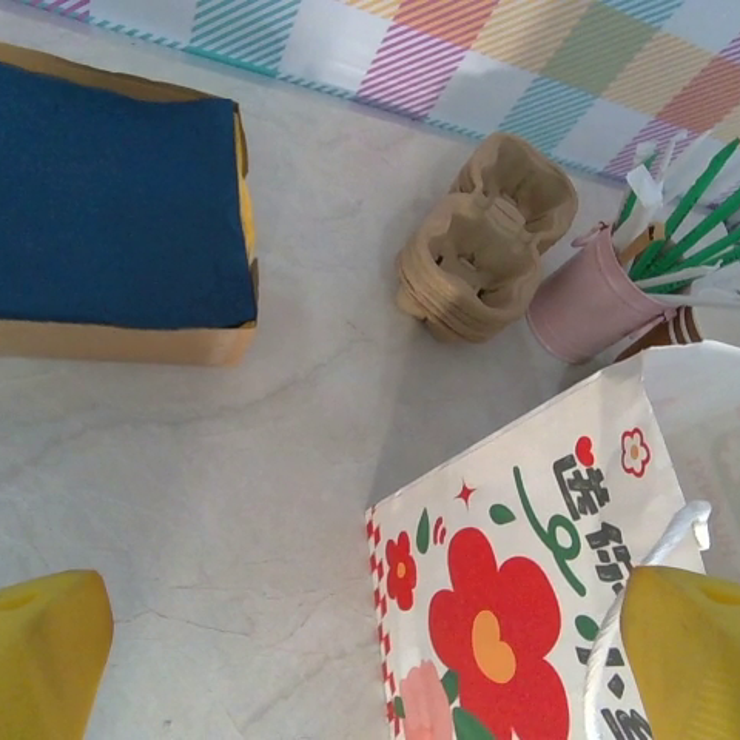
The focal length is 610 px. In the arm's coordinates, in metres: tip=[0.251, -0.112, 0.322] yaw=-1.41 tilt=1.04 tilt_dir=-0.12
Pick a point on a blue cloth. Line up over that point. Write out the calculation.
Blue cloth: at (82, 204)
Spot straight below the gripper: (128, 686)
Gap right in the picture ≈ -0.085 m
Gap up in the picture ≈ 0.287 m
Picture right, in the arm's axes = (cos(yaw), sin(yaw)) = (cos(-1.41), sin(-1.41)) = (0.160, -0.987)
Picture up, in the arm's axes = (-sin(yaw), cos(yaw)) = (0.987, 0.160)
Move = gap right × picture right + gap up × picture up = -0.085 × (0.160, -0.987) + 0.287 × (0.987, 0.160) = (0.270, 0.130) m
Goal = tip + move = (0.251, -0.112) + (0.270, 0.130) = (0.521, 0.018) m
Distance to move = √(0.270² + 0.130²) = 0.300 m
Lined up before moving (within 0.02 m)? 0.300 ≥ 0.02, so no
